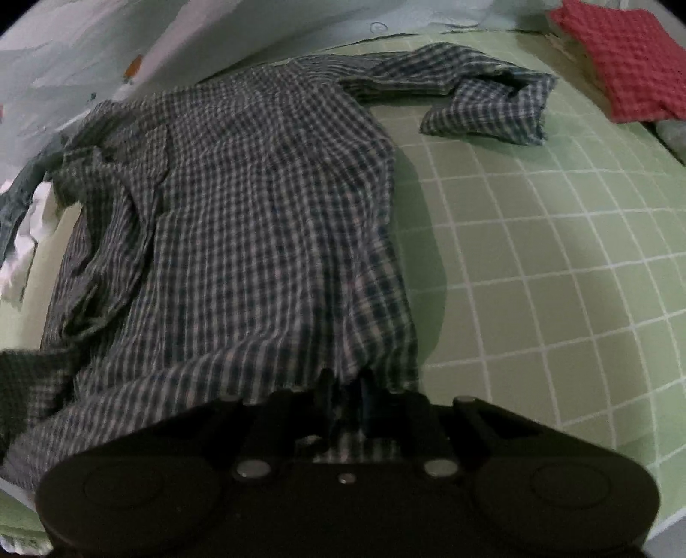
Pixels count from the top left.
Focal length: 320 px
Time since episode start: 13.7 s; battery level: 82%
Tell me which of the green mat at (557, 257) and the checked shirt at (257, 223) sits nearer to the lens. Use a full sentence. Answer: In the comparison between the green mat at (557, 257) and the checked shirt at (257, 223), the closer to the camera is the green mat.
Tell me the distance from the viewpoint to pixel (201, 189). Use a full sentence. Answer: The camera is separated from pixel (201, 189) by 29.9 cm.
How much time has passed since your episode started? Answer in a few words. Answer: 13.7 seconds
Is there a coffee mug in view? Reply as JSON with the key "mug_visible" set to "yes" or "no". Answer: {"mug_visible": "no"}
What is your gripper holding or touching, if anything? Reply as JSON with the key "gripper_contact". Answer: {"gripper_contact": "dark checked fabric"}
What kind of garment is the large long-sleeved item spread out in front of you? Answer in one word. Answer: Shirt
